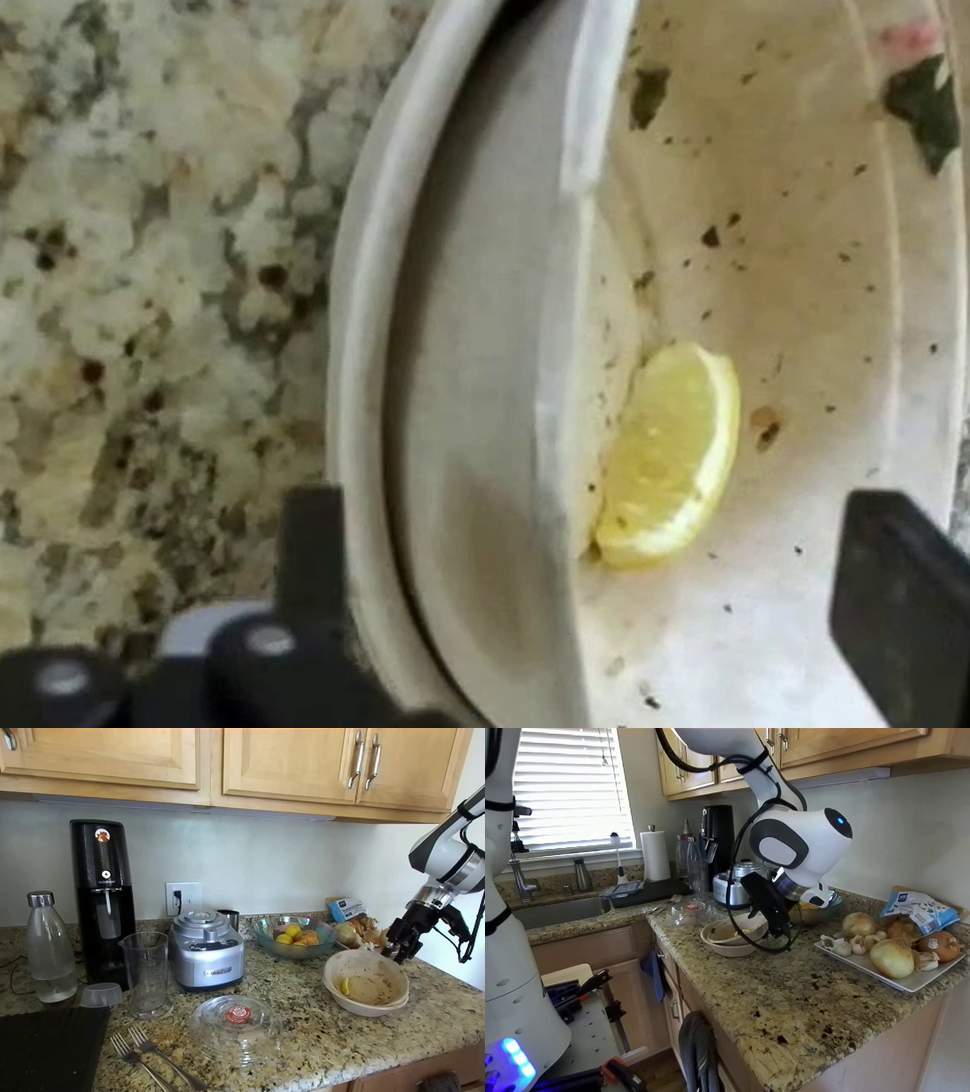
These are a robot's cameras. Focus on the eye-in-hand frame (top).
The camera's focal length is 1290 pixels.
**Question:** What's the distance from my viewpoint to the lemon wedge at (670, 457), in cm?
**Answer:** Around 31.1 cm.

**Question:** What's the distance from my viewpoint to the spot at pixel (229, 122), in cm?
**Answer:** Depth: 23.9 cm.

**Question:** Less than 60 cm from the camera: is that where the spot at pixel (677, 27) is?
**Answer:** yes

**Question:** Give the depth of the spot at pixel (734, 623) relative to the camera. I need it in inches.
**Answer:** 12.5 in, roughly.

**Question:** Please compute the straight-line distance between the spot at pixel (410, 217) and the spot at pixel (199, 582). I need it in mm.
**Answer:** Approximately 104 mm.

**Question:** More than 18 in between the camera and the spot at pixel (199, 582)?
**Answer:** no

